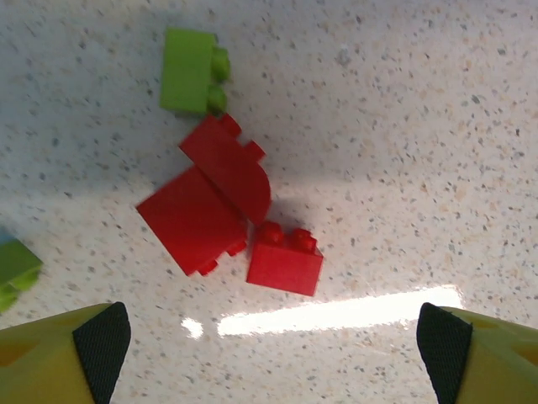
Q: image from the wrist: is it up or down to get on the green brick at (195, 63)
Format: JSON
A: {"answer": "up"}
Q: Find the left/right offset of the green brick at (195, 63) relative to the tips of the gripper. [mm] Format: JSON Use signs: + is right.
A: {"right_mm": -32}
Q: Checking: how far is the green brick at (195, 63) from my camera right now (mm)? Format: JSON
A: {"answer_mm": 131}
